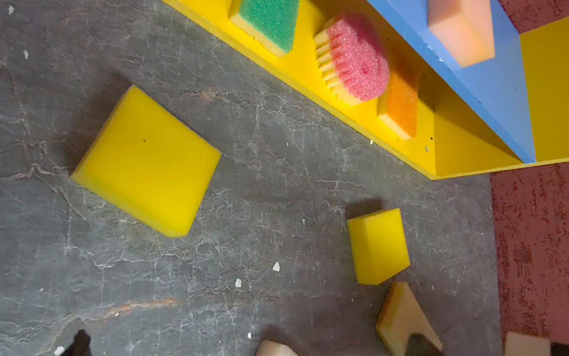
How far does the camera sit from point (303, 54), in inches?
16.0 inches.
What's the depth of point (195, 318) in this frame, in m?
0.283 metres.
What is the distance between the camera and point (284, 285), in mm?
356 millimetres.
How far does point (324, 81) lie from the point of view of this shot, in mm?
427 millimetres.
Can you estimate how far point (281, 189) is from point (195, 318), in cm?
14.6 centimetres.
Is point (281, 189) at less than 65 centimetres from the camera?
Yes.
